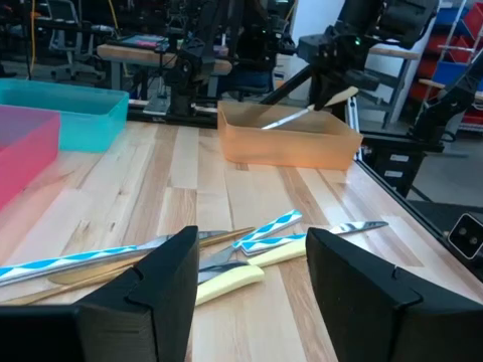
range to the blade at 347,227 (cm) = 42
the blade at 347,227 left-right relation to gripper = right
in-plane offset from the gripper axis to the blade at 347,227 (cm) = right 15 / down 14
